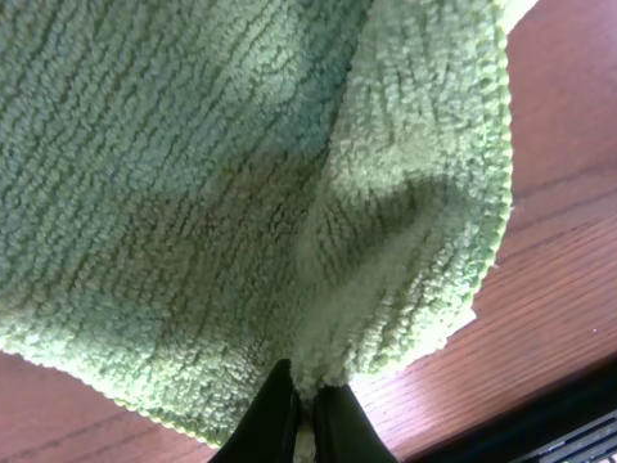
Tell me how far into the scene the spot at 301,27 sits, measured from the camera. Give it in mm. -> Close to 84 mm.
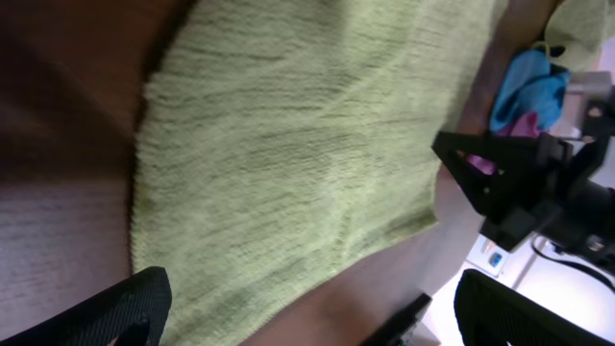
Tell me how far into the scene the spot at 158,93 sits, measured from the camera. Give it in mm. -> Close to 103 mm.
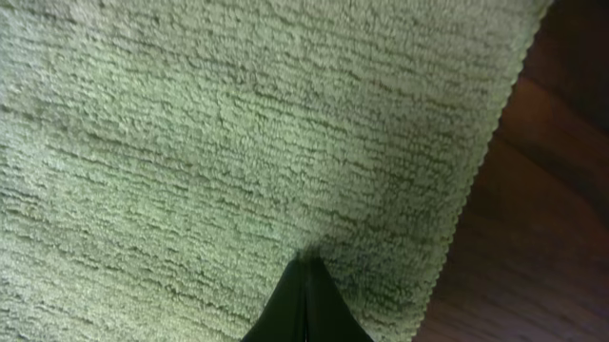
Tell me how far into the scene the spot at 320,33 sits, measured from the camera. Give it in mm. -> Close to 77 mm.
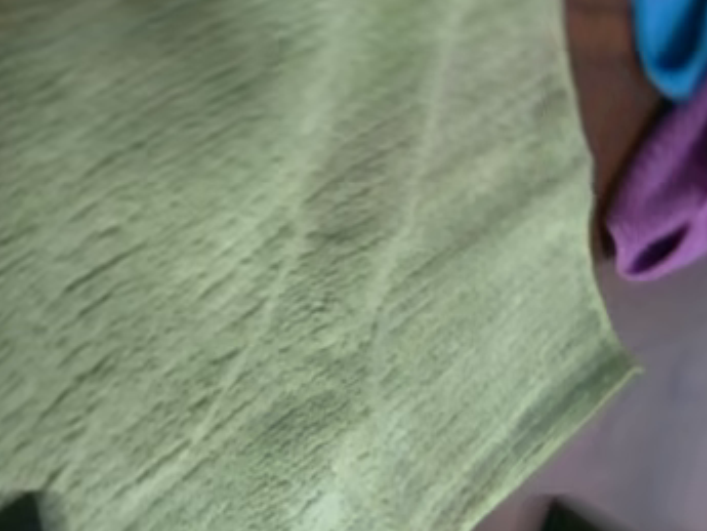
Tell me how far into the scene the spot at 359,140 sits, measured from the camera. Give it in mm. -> Close to 217 mm.
